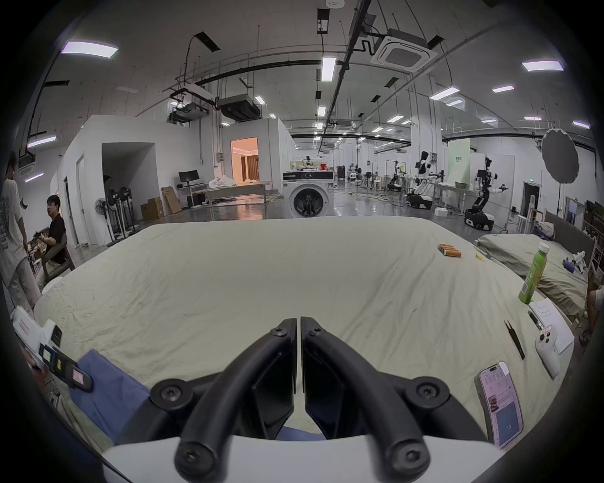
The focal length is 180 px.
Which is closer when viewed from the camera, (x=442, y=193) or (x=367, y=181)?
(x=442, y=193)

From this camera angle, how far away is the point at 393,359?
0.223m

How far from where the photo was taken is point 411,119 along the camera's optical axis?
16.753 feet

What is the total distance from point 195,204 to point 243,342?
6308 millimetres

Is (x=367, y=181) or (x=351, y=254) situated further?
(x=367, y=181)

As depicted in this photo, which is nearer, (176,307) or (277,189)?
(176,307)

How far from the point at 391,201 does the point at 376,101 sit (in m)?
5.855

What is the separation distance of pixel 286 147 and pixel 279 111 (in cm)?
240.0

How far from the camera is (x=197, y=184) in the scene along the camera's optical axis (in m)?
5.430

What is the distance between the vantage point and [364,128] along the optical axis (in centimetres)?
693.5

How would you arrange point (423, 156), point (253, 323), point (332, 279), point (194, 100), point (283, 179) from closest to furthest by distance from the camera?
point (253, 323) → point (332, 279) → point (283, 179) → point (423, 156) → point (194, 100)

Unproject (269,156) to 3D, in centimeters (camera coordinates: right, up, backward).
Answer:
(-125.2, 330.1, -630.8)

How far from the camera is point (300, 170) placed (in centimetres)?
205.0

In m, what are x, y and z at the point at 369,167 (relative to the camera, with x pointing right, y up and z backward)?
(2.995, 3.337, -7.183)

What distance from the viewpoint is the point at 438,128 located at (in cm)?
459.4

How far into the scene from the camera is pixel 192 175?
509.3 cm

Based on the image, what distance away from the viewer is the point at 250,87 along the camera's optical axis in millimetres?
5879

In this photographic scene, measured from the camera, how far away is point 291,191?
2.015 meters

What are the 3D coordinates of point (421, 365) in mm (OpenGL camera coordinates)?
(189, -197, -198)

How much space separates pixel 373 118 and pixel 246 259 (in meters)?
9.170

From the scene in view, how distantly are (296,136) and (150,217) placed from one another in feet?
21.893

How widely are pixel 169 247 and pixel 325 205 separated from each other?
1709 millimetres

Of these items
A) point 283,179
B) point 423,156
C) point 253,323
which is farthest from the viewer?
point 423,156
